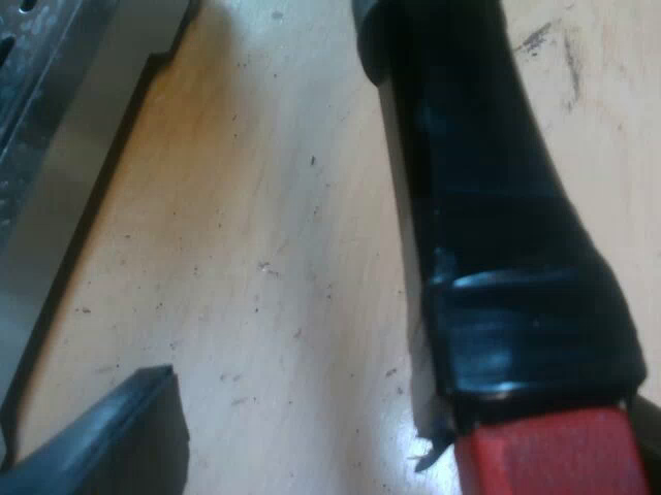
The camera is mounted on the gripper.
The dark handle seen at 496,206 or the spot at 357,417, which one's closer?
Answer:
The closer one is the dark handle seen at 496,206.
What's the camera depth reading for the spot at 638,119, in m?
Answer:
About 0.275 m from the camera.
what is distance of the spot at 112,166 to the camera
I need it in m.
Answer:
That's 0.264 m.
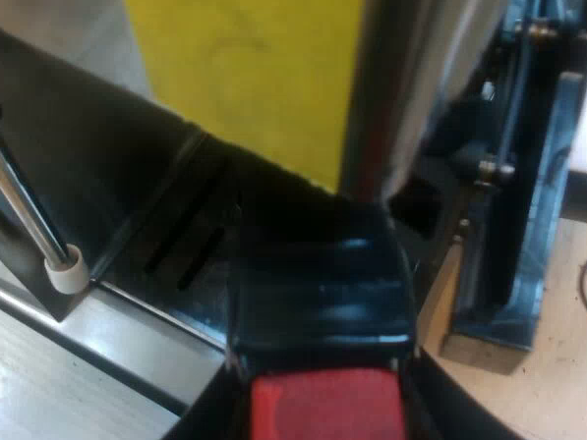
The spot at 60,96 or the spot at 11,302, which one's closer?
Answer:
The closer one is the spot at 60,96.
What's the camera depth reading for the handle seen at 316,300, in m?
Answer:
About 0.086 m from the camera.
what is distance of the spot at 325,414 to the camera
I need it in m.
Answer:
That's 0.080 m.
